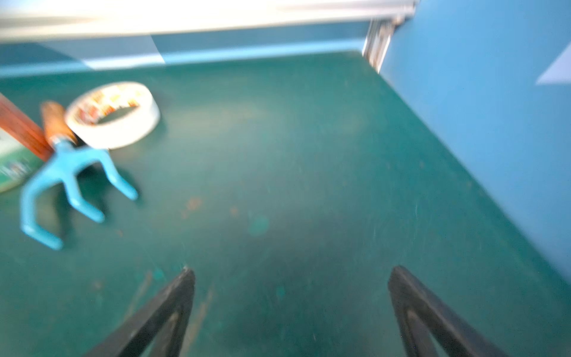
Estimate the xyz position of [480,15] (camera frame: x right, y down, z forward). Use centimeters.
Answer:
(21.9, -16.0, 22.5)

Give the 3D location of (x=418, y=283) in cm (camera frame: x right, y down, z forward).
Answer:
(5.2, 4.3, 7.9)

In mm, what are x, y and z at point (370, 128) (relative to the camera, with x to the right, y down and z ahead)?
(114, -50, 276)

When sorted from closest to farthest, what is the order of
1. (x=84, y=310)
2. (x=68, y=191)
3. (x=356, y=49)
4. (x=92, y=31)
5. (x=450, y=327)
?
(x=450, y=327)
(x=84, y=310)
(x=68, y=191)
(x=92, y=31)
(x=356, y=49)

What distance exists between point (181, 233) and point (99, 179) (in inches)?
4.63

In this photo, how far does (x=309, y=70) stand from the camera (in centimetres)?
36.8

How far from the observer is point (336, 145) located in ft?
0.833

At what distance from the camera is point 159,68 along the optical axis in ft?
1.182

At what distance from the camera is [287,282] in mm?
160

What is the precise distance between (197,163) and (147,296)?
0.124m

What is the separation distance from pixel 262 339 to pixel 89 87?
418 mm

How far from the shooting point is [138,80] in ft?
1.100

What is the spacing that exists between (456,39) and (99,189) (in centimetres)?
44.2

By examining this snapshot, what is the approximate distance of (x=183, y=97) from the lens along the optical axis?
30.8 centimetres

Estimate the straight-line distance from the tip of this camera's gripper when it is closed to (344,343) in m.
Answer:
0.088

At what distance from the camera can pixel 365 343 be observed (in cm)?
13.9

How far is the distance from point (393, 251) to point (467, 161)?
6.14 inches

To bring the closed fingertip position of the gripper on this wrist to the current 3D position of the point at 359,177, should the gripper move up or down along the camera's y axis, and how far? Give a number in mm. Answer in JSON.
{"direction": "up", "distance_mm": 39}

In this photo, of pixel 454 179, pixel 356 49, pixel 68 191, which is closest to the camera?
pixel 68 191

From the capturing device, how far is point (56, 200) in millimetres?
197

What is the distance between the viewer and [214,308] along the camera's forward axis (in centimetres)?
14.8

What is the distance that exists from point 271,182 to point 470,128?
24.2 centimetres

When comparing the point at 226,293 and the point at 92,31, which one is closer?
the point at 226,293

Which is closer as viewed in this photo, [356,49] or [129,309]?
[129,309]

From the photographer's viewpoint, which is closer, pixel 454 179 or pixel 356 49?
pixel 454 179

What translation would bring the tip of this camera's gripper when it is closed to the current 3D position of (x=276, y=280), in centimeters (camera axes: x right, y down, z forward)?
(-0.8, 3.5, 6.6)

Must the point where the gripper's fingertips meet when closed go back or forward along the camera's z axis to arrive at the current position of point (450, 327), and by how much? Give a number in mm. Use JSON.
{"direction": "back", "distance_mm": 32}
